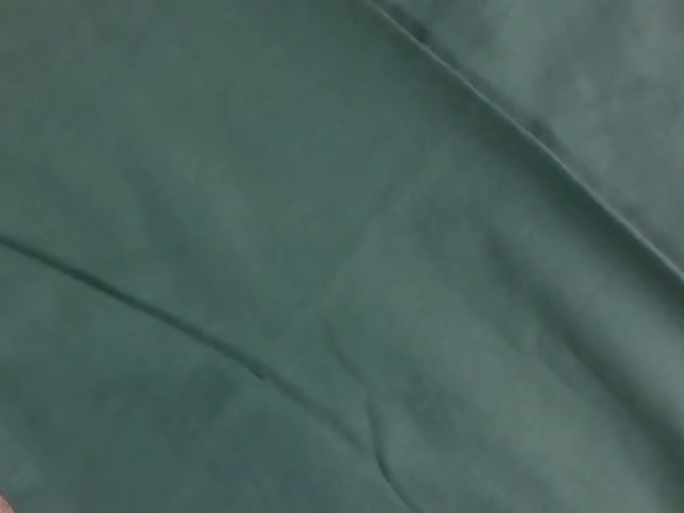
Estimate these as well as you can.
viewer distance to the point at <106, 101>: 12.6 inches.
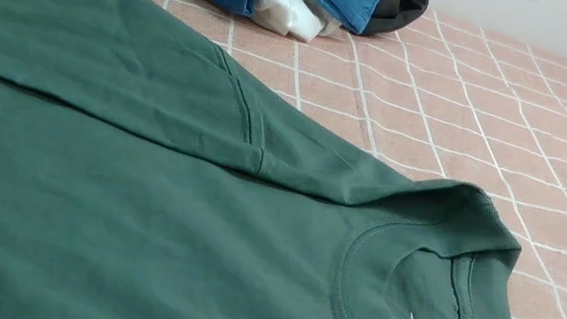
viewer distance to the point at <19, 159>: 14.7 inches.
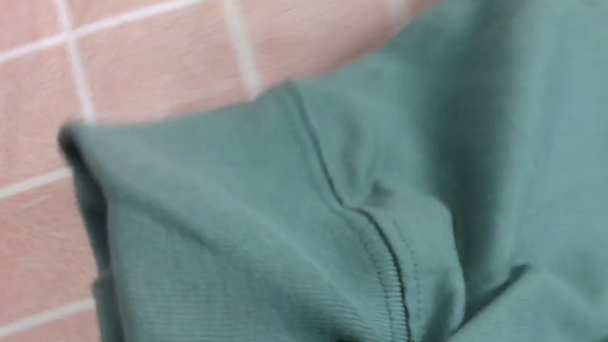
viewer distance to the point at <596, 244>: 7.1 inches.
